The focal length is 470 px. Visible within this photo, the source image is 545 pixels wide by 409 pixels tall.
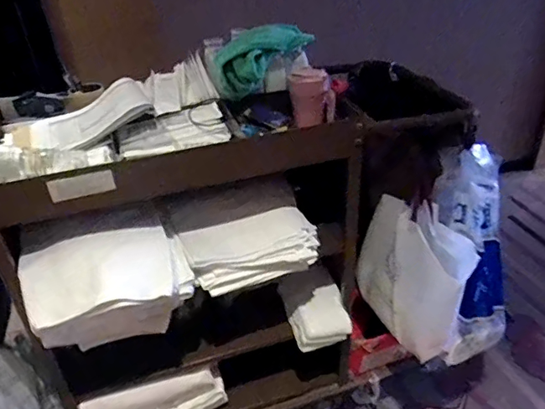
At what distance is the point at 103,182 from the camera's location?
858 mm

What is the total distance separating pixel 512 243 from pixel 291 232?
5.052 ft

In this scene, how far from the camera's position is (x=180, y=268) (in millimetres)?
979

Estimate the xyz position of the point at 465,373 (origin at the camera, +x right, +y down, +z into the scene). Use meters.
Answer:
(0.674, 0.589, 1.651)

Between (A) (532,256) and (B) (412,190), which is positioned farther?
(A) (532,256)

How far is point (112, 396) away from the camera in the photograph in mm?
1196

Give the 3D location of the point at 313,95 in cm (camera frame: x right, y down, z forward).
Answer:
(8.8, -23.6, 101.9)

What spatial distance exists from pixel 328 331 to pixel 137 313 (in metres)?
0.485

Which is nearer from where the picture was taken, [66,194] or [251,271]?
[66,194]

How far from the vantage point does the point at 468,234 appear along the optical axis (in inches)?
46.01

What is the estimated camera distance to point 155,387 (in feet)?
4.062

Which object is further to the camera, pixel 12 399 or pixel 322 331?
pixel 322 331

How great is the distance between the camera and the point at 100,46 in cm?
166.0

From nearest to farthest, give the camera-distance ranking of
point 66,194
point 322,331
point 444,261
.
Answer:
point 66,194 → point 444,261 → point 322,331

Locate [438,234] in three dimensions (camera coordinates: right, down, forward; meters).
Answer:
(0.382, 0.069, 1.091)

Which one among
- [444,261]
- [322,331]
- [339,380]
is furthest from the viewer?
[339,380]

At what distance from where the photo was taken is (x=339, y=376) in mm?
1408

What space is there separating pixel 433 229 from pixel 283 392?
2.318 ft

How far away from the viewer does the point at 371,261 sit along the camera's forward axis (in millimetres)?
1288

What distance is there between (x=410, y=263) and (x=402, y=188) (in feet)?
0.617

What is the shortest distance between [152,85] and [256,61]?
27.4 centimetres

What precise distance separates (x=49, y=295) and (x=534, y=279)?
191.0cm

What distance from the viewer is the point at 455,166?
1.120 m
